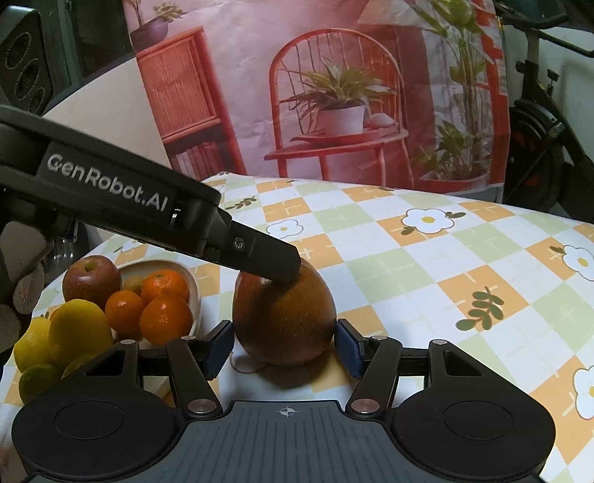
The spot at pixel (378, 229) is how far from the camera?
~26.4 centimetres
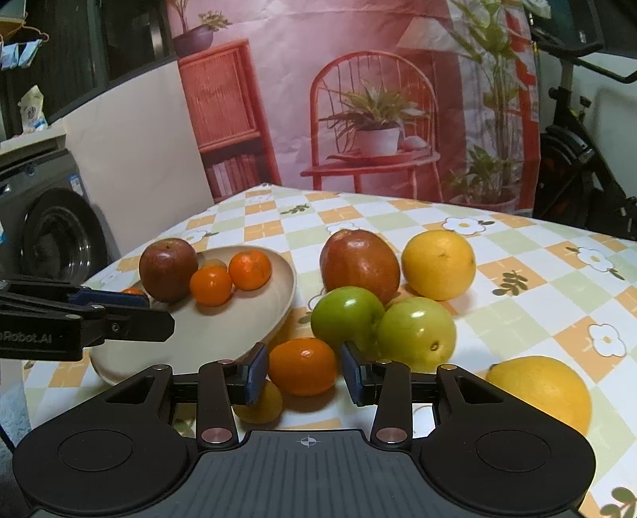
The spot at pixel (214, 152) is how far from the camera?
~77.5 centimetres
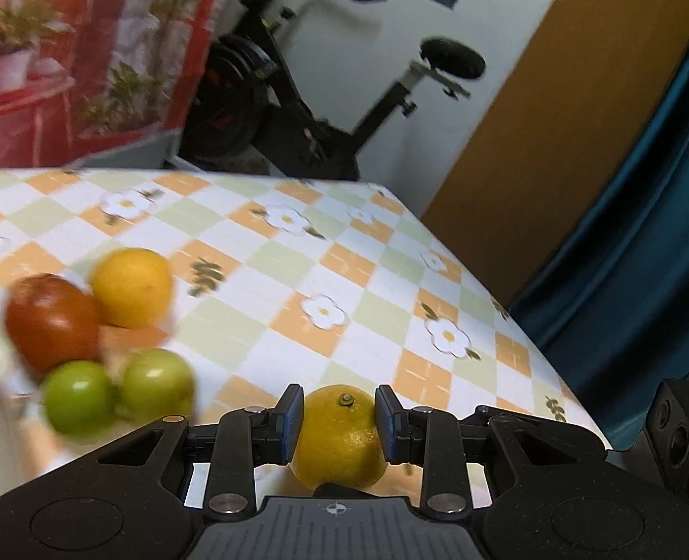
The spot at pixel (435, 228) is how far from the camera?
~88.3 centimetres
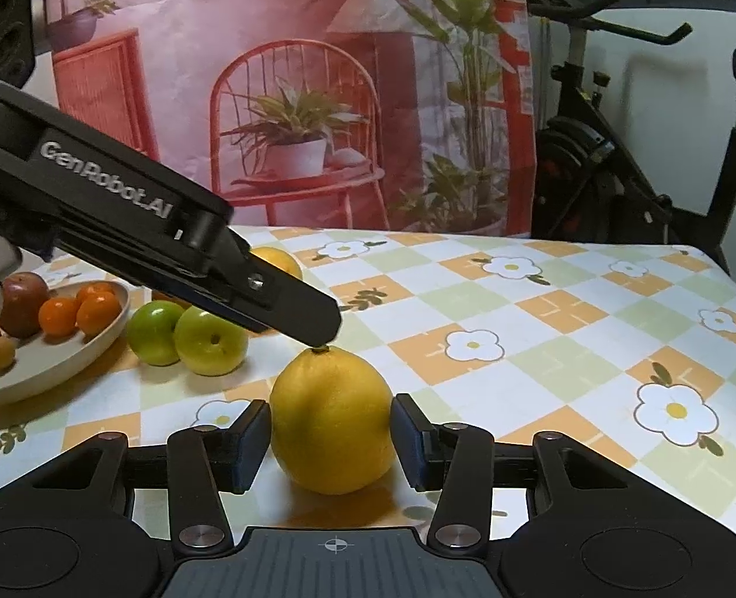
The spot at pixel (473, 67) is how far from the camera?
~103.9 centimetres
